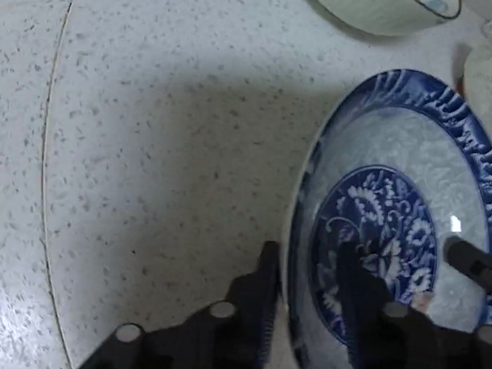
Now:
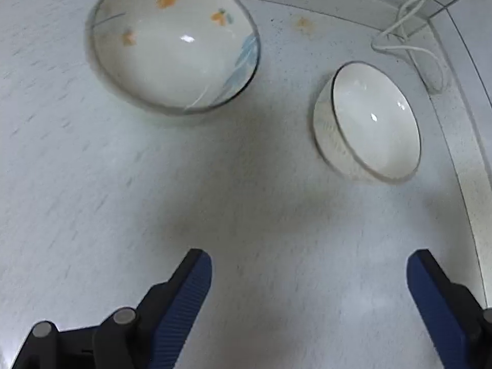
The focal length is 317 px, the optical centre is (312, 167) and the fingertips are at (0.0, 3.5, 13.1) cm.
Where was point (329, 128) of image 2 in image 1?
out of view
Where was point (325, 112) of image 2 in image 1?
[488, 68]
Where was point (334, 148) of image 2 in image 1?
out of view
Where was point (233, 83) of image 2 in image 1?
[435, 8]
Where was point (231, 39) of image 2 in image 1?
out of view
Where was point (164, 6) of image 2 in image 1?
out of view
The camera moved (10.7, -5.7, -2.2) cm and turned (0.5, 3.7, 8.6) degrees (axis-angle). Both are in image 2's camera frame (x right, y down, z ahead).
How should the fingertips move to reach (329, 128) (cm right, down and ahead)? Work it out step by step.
In image 1: out of view, so can't triangulate
Depth ≈ 25.9 cm
Right of the camera = (x - centre x) · depth / focal length = (329 - 312) · 25.9 / 317 = 1.4 cm
Down from the camera = (y - centre y) · depth / focal length = (128 - 167) · 25.9 / 317 = -3.2 cm
From the fingertips = (right, down, depth) - fingertips = (1.4, -3.2, 25.9) - (0.0, 3.5, 13.1) = (1.4, -6.7, 12.8) cm
Between the fingers? no
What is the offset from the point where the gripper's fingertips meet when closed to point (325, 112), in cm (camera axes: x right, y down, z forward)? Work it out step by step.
In image 1: (488, 68)
Lens distortion: too large to triangulate
Depth ≈ 26.1 cm
Right of the camera = (x - centre x) · depth / focal length = (325 - 312) · 26.1 / 317 = 1.1 cm
Down from the camera = (y - centre y) · depth / focal length = (112 - 167) · 26.1 / 317 = -4.5 cm
From the fingertips = (right, down, depth) - fingertips = (1.1, -4.5, 26.1) - (0.0, 3.5, 13.1) = (1.1, -8.0, 13.0) cm
Between the fingers? no
